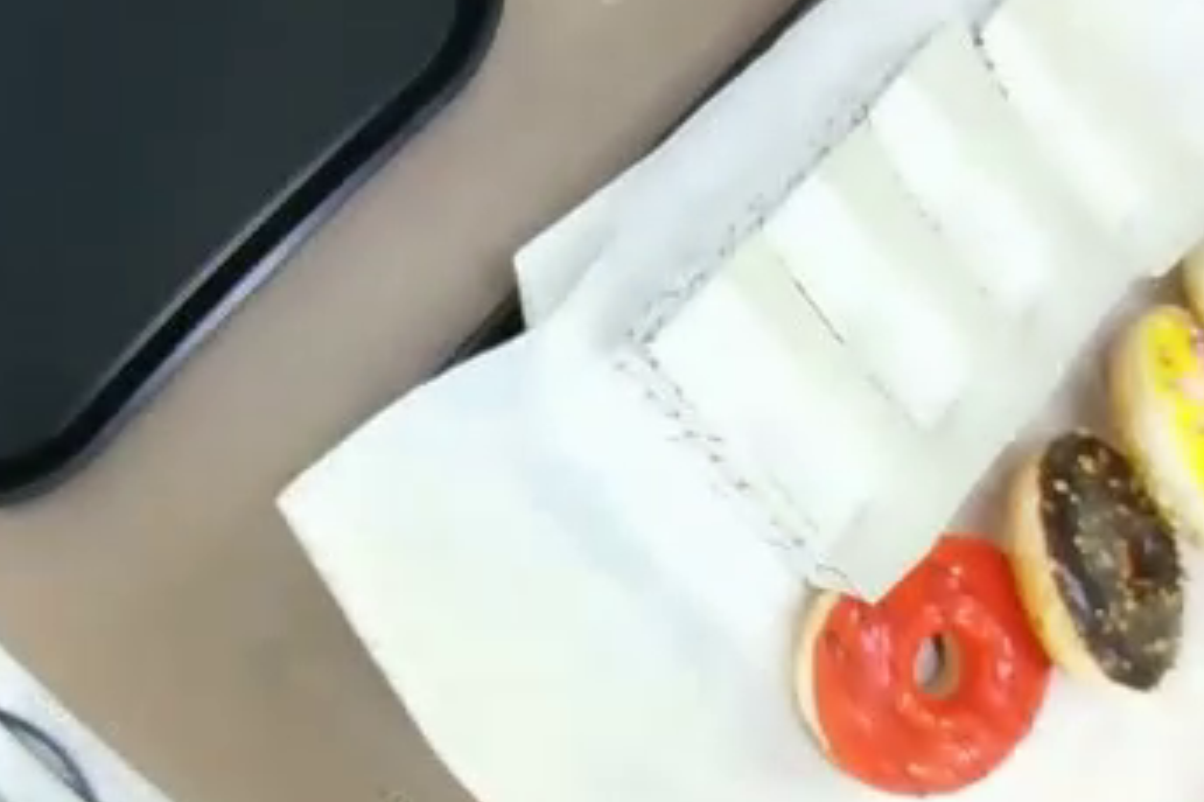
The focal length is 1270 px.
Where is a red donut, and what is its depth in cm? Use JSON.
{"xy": [918, 681], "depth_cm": 42.0}
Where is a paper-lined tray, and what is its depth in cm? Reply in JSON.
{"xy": [561, 593], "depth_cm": 38.7}
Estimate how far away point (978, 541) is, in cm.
42.4
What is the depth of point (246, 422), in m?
0.376
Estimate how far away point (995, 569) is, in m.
0.424
